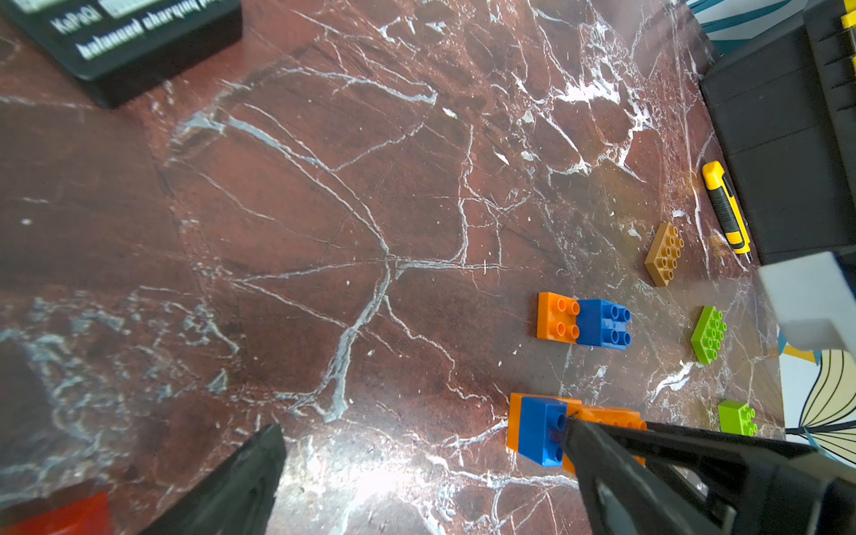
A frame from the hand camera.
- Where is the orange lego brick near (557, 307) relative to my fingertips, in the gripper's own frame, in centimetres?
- Right 9.3 cm, down 3.1 cm, forward 11.5 cm
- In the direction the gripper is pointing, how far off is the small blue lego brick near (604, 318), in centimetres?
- Roughly 11.4 cm
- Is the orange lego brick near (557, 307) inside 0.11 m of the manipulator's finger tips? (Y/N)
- N
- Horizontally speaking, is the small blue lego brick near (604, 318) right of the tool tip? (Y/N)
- Y
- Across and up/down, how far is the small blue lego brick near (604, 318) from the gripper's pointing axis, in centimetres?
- Right 12.8 cm, down 4.0 cm
